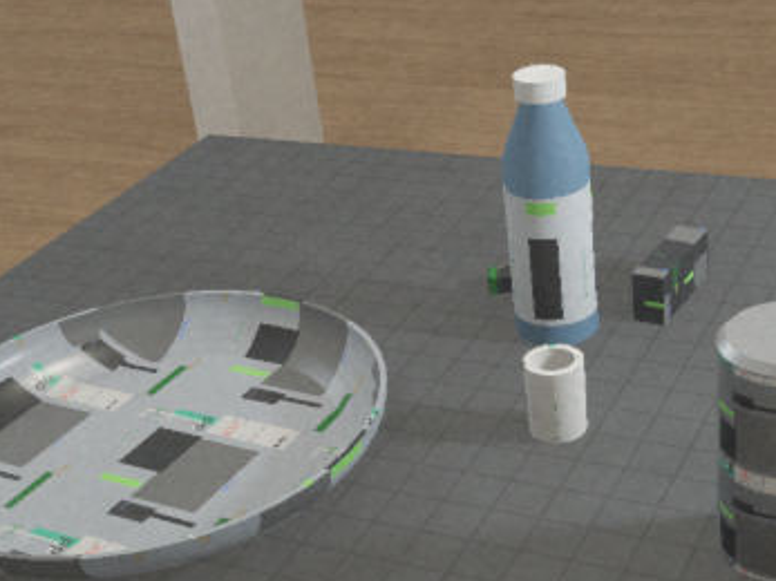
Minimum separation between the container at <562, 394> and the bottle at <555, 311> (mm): 75
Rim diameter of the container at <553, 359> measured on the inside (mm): 24
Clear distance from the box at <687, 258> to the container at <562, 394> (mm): 111
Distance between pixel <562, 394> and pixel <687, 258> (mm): 180
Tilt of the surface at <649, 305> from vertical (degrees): 0
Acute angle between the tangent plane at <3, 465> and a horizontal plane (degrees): 0
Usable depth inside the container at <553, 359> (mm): 42
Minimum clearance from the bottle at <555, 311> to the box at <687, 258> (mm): 22
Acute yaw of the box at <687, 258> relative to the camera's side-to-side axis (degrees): 57
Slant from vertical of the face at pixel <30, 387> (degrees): 59
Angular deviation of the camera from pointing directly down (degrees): 63
